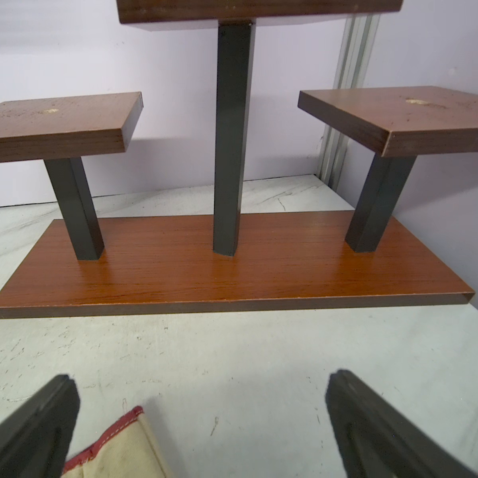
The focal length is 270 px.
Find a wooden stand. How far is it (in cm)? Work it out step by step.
Position in the image: (235, 269)
Opposite edges: (16, 269), (436, 256)
Size in the image = √((436 − 16)² + (269 − 256)²) = 420 px
Actual size ≈ 46.6 cm
Distance from the camera = focal length × actual size ÷ size in the image = 270 × 46.6 ÷ 420 = 30.0 cm
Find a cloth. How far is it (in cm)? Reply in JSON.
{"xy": [123, 442], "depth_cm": 16.5}
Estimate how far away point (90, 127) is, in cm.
18.1
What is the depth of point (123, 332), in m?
0.249
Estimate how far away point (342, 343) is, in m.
0.236
